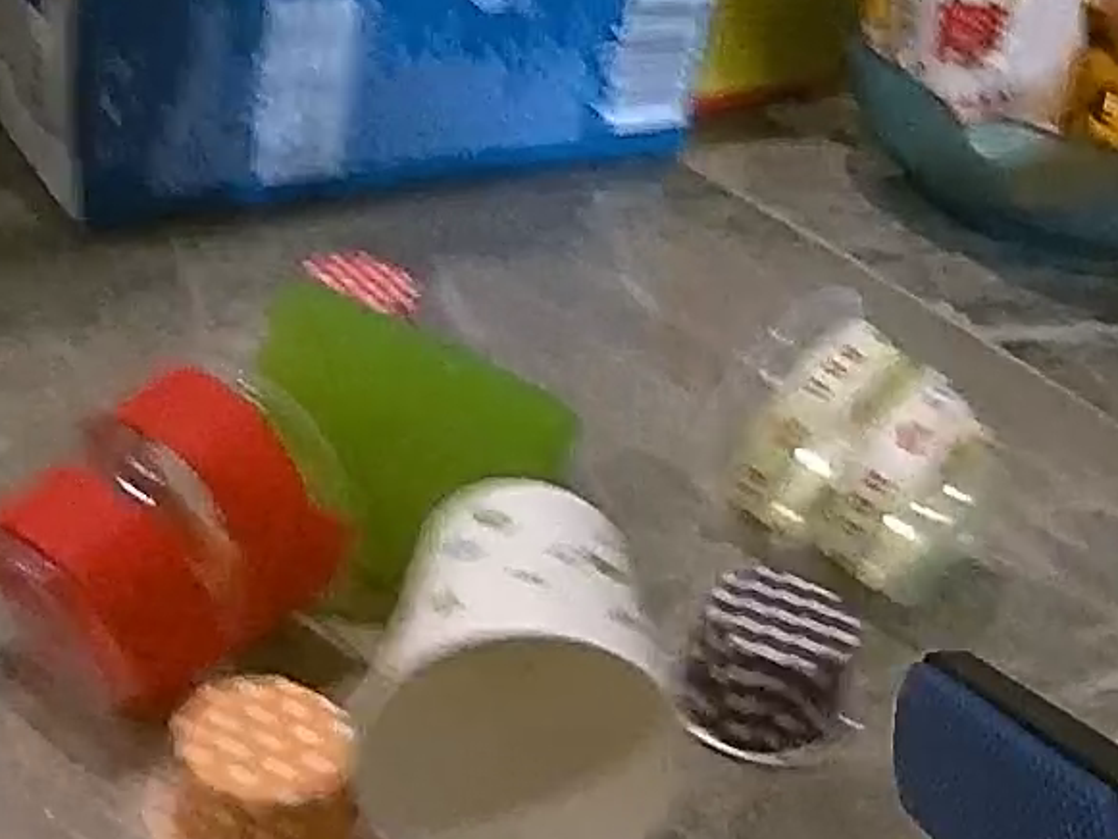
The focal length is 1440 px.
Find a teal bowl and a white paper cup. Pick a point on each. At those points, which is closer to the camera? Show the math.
Teal bowl: at (1043, 191), depth: about 59.3 cm
White paper cup: at (520, 737), depth: about 28.5 cm
Compare the depths: 28.5 < 59.3
Answer: white paper cup
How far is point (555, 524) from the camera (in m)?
0.328
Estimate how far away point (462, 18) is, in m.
0.584
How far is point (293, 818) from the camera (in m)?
0.284
